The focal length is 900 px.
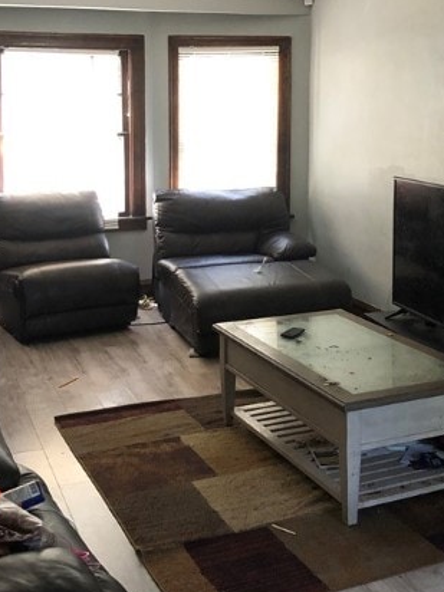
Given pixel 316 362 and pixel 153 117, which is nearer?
pixel 316 362

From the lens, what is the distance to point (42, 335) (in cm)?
571

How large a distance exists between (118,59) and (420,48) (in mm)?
2342

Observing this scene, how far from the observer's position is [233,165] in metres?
6.86

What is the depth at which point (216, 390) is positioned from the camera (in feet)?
16.0

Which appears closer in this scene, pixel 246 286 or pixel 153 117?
pixel 246 286

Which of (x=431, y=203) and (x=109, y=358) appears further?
(x=109, y=358)

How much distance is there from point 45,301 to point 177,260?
37.2 inches

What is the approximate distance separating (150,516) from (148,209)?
11.9 ft

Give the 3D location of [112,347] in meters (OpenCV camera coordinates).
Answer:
(-0.67, 0.31, 5.64)

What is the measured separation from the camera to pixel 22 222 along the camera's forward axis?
19.7 ft

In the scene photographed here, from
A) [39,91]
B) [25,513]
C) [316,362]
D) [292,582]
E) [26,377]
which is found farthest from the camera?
[39,91]

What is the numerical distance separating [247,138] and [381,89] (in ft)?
4.63

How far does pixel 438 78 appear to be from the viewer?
16.6ft

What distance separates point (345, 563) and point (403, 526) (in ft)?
1.13

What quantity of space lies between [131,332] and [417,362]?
2656mm

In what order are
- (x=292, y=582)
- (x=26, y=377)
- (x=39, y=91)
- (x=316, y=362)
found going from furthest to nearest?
(x=39, y=91), (x=26, y=377), (x=316, y=362), (x=292, y=582)

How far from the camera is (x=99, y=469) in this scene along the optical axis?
12.8ft

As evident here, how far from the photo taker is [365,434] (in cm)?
329

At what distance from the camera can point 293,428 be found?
408cm

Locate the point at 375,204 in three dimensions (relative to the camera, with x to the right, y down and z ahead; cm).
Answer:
(102, -61, 593)

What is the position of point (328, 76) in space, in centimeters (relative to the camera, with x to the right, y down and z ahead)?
(78, -160, 644)

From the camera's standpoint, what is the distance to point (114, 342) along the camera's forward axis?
5725 millimetres
